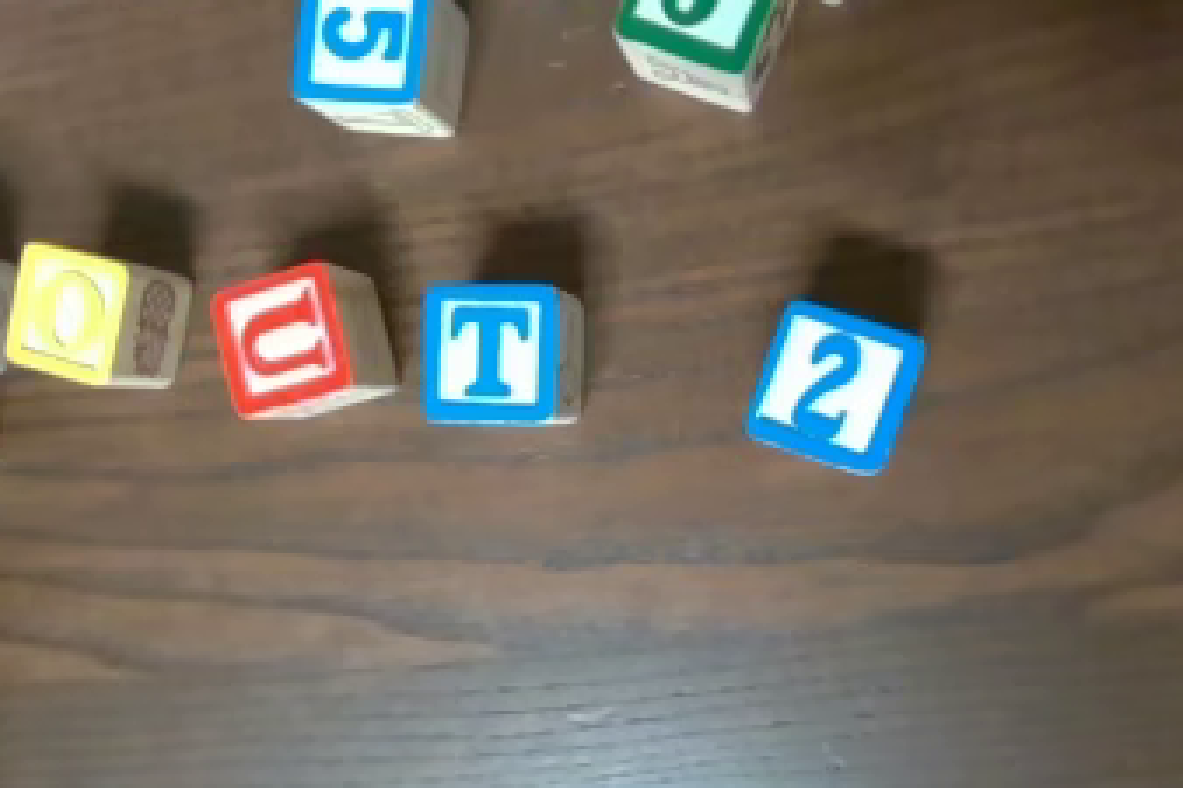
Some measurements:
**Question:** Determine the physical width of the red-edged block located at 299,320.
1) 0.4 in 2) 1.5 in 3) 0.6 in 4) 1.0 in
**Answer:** 2

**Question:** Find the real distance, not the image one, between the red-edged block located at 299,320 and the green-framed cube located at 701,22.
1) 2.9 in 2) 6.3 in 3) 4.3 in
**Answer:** 3

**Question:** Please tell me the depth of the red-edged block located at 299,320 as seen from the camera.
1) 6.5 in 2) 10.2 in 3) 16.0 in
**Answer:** 2

